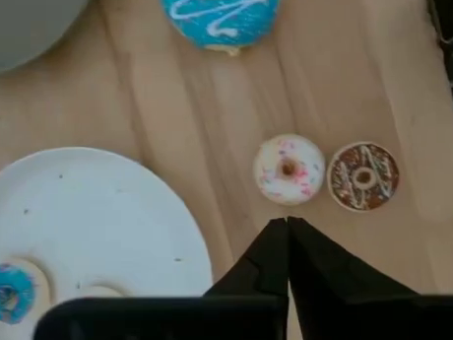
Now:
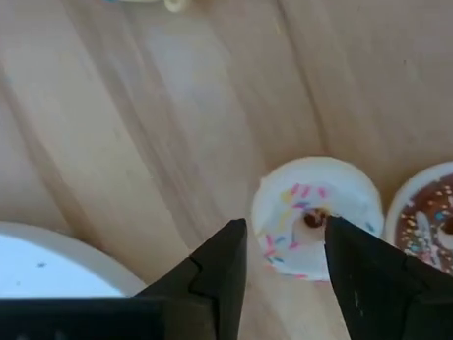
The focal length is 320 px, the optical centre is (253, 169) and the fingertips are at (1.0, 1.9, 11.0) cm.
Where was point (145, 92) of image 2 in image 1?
[206, 95]
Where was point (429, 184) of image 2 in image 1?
[347, 149]
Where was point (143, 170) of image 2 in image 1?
[195, 137]
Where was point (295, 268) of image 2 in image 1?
[276, 189]
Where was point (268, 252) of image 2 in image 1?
[262, 176]
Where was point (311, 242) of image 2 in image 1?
[285, 179]
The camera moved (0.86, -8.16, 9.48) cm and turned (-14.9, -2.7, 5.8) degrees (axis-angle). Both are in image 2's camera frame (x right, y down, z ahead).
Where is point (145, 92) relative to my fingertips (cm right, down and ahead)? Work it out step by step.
Same point in image 1: (206, 95)
Lens distortion: small
With the camera's turn undone = (206, 95) rotated by (14.9, 2.7, -5.8) degrees = (205, 6)
Disparity in y = 6 - 92 = -86 px
Pixels from centre = 6 - 169 = -163 px
Depth = (focal length * move down - pixels from centre * move ahead) / disparity = (320 * (-8.16) - (-163) * 9.48) / (-86) = (-2611.2 - (-1545.24)) / (-86) = -1065.96 / (-86) = 12.4 cm
Right of the camera = (x - centre x) * depth / focal length = (145 - 253) * 12.4 / 320 = -4.2 cm
Down from the camera = (y - centre y) * depth / focal length = (92 - 169) * 12.4 / 320 = -3.0 cm
Offset = (right, down, depth) - fingertips = (-4.2, -3.0, 12.4) - (1.0, 1.9, 11.0) = (-5.2, -4.9, 1.4) cm
If I closed now, would that point be between the fingertips? no
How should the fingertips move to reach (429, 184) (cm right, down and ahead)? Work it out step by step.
Same point in image 1: (347, 149)
Lens distortion: small
With the camera's turn undone = (347, 149) rotated by (14.9, 2.7, -5.8) degrees = (362, 50)
Disparity in y = 50 - 184 = -134 px
Pixels from centre = 50 - 169 = -119 px
Depth = (focal length * move down - pixels from centre * move ahead) / disparity = (320 * (-8.16) - (-119) * 9.48) / (-134) = (-2611.2 - (-1128.12)) / (-134) = -1483.08 / (-134) = 11.1 cm
Right of the camera = (x - centre x) * depth / focal length = (429 - 253) * 11.1 / 320 = 6.1 cm
Down from the camera = (y - centre y) * depth / focal length = (184 - 169) * 11.1 / 320 = 0.5 cm
Offset = (right, down, depth) - fingertips = (6.1, 0.5, 11.1) - (1.0, 1.9, 11.0) = (5.1, -1.4, 0.1) cm
If I closed now, would that point be between the fingertips? no
